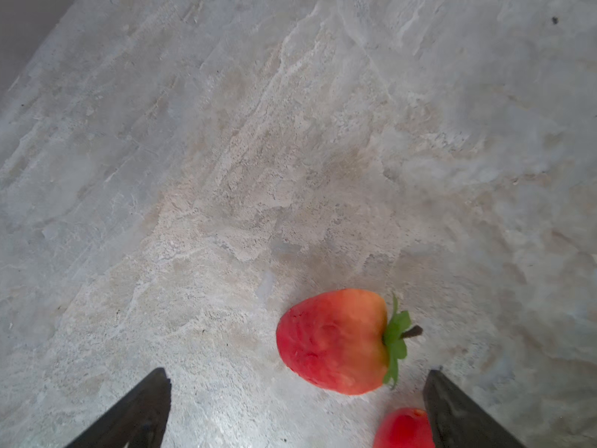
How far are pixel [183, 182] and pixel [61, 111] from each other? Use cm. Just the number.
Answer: 16.0
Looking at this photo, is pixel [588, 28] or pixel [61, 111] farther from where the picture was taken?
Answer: pixel [61, 111]
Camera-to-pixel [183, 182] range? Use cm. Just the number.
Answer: 21.8
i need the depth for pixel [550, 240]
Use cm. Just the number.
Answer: 16.3
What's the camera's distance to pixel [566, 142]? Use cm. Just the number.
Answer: 17.3
